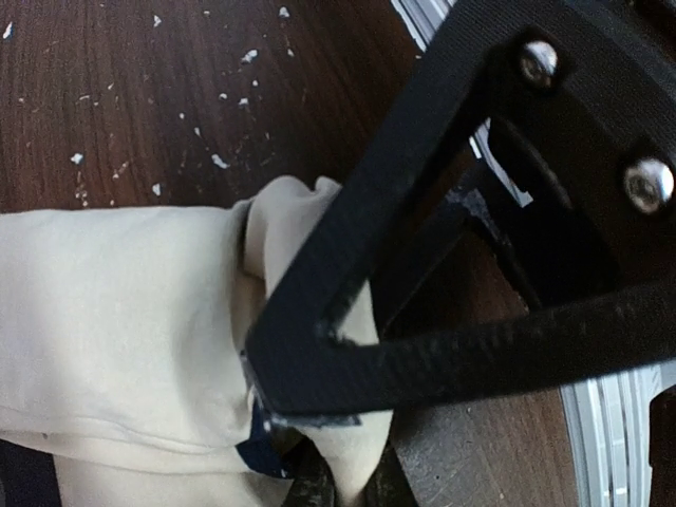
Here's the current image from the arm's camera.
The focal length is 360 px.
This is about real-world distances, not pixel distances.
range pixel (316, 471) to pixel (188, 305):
5.0 centimeters
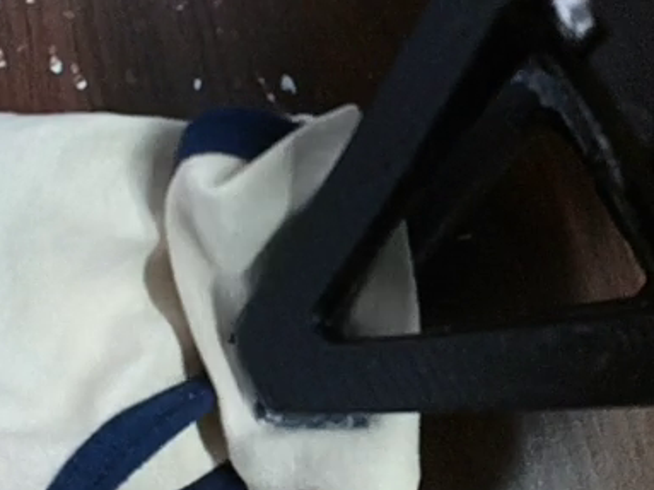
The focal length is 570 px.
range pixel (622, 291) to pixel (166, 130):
11.4 centimeters
